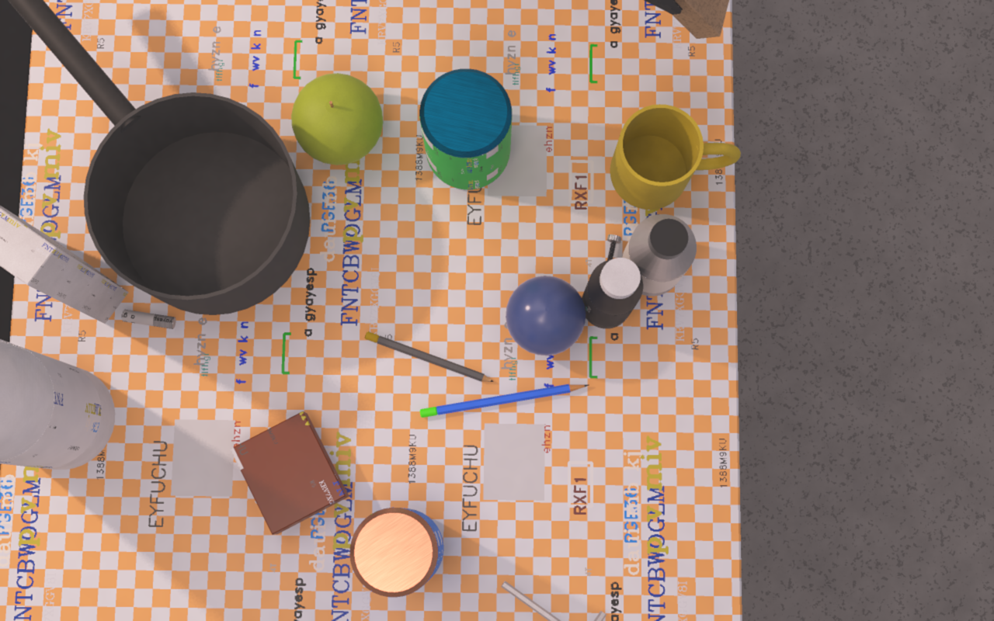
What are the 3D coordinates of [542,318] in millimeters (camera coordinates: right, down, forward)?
(37, 7, 1049)

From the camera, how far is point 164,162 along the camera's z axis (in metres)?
1.132

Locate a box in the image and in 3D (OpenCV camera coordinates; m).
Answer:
(289, 473), at (-0.171, 0.134, 1.066)

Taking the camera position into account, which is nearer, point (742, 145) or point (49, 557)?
point (49, 557)

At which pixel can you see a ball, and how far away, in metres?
(545, 315), 1.048 metres

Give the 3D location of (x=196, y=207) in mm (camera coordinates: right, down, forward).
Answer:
(-260, -89, 1125)

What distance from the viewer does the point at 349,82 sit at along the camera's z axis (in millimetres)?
1082

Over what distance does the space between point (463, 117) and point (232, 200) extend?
233 mm

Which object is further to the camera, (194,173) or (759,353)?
(759,353)

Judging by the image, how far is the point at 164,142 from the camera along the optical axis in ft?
3.684

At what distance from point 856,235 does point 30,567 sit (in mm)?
1272

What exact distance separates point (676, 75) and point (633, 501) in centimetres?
37.7

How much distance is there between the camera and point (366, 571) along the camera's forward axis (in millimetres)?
961

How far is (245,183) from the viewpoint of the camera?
1129 millimetres

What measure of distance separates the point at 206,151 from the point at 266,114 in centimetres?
6.2

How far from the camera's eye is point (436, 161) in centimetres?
107.4

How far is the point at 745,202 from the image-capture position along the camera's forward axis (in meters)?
1.908

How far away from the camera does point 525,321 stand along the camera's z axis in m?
1.054

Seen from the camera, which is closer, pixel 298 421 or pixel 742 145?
pixel 298 421
